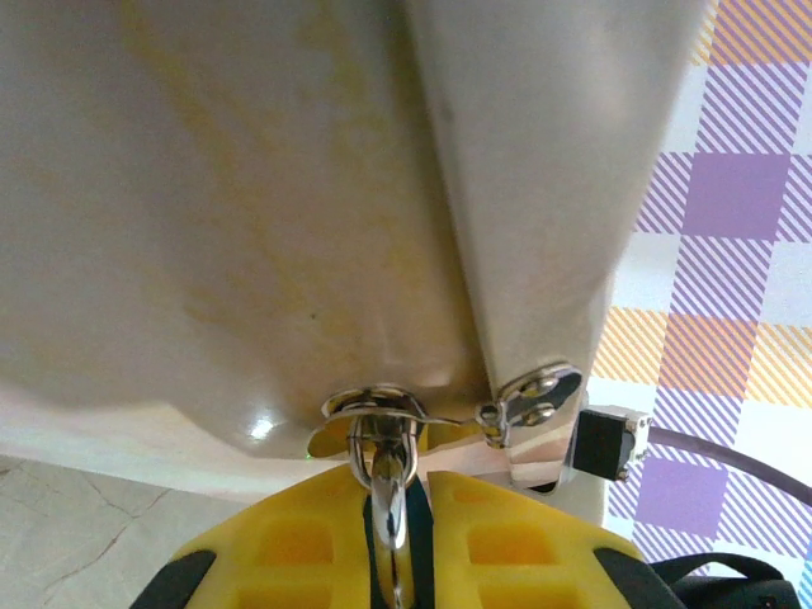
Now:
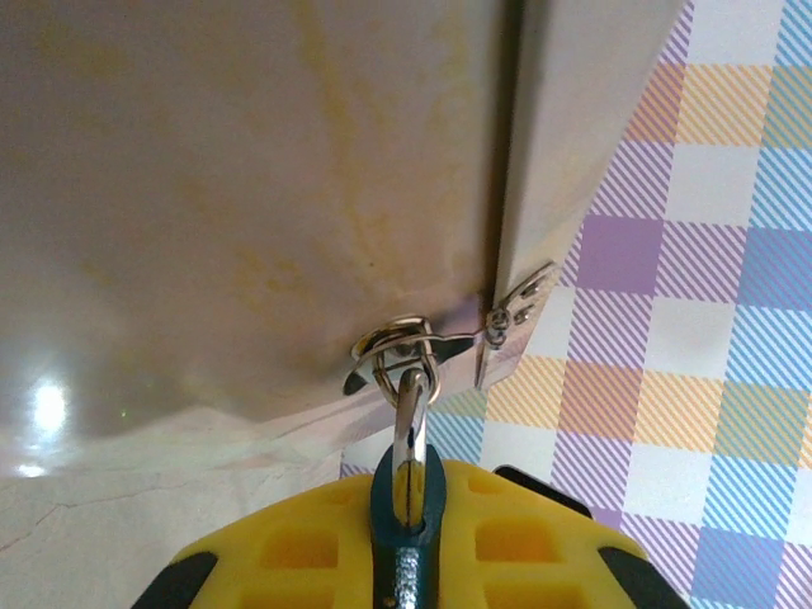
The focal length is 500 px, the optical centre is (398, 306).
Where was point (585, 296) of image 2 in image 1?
[692, 243]
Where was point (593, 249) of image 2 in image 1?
[700, 191]
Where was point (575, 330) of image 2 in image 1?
[679, 281]
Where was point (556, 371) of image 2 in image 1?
[657, 324]
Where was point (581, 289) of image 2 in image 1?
[687, 237]
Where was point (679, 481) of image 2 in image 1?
[798, 442]
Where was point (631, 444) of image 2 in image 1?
[741, 401]
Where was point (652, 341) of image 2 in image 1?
[770, 294]
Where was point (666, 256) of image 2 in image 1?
[793, 196]
